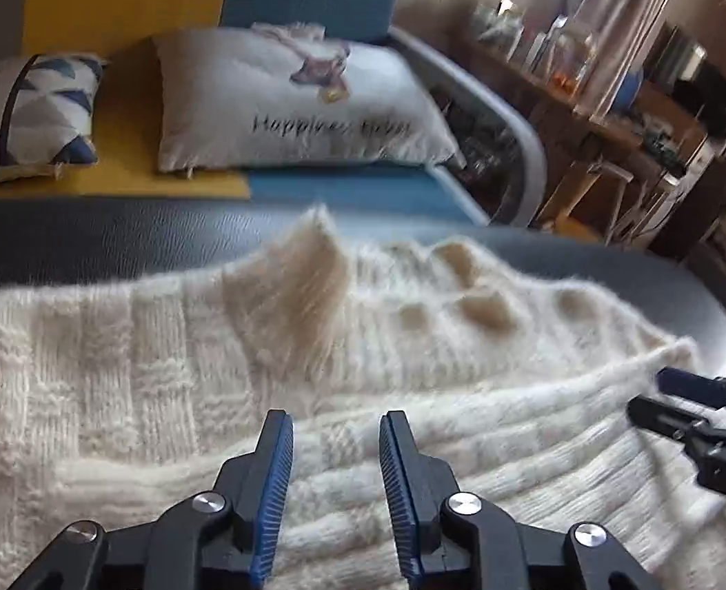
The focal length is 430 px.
**How much depth separates the surface at (384, 589) from the surface at (560, 77)?**
971 mm

**Tell me the distance between the camera and the surface at (155, 344).**
138 mm

**For this image, determine the depth of the surface at (106, 396).**
119 mm

